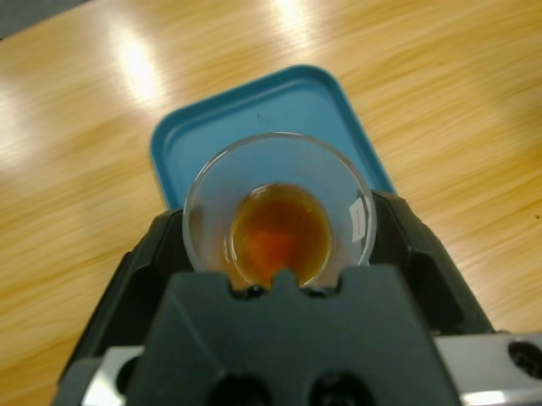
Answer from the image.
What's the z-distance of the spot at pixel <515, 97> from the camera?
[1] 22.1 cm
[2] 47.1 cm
[1] 22.1 cm
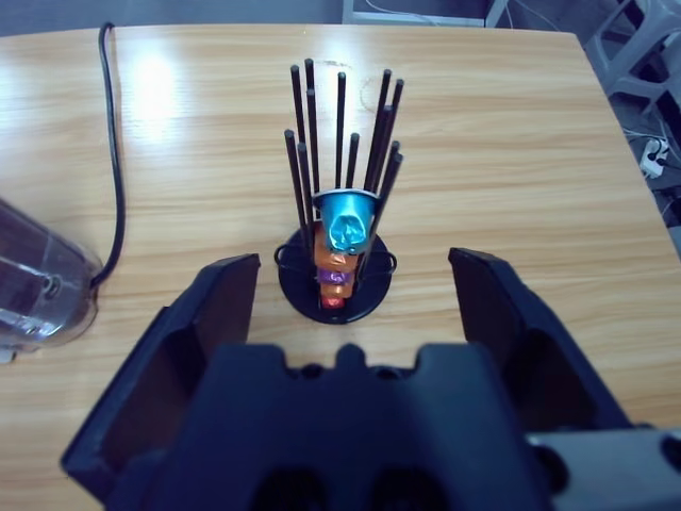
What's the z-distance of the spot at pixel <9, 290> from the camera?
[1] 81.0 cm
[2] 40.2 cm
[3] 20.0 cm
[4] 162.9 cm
[3] 20.0 cm
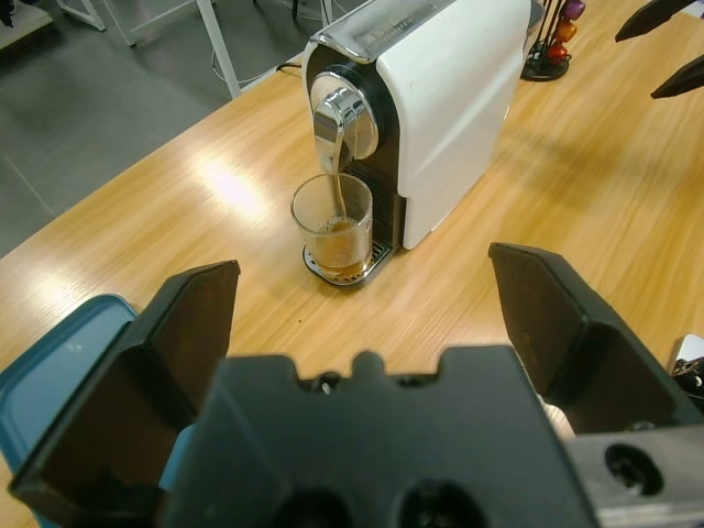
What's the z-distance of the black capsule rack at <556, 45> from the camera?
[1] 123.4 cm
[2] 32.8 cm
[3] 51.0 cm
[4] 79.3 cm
[3] 51.0 cm
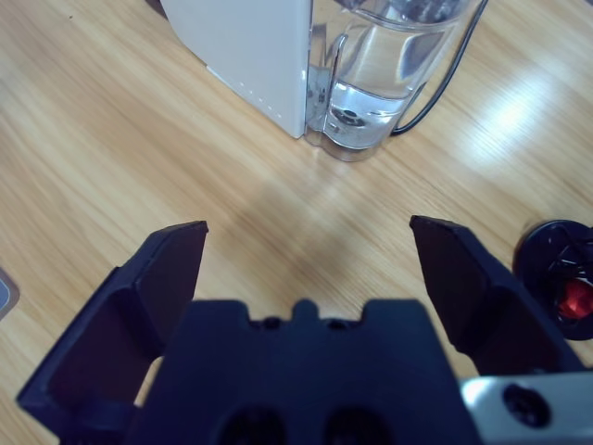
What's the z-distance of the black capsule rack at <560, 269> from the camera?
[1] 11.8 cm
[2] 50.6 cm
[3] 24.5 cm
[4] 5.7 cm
[3] 24.5 cm
